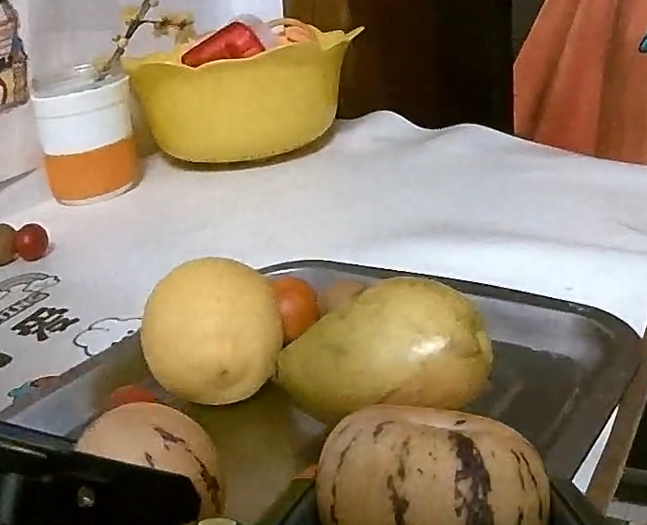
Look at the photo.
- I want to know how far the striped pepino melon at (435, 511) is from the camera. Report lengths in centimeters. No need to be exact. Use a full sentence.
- Looking through the camera, the striped pepino melon at (435, 511) is about 11 cm away.
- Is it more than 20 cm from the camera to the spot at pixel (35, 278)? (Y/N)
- Y
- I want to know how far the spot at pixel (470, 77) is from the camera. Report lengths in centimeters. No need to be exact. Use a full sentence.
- The spot at pixel (470, 77) appears at a camera distance of 87 cm.
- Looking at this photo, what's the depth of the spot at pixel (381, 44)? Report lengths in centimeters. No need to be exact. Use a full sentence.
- The spot at pixel (381, 44) appears at a camera distance of 74 cm.
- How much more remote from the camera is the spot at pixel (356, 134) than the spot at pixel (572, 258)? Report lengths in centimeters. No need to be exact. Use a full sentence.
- The extra depth of the spot at pixel (356, 134) over the spot at pixel (572, 258) is 30 cm.
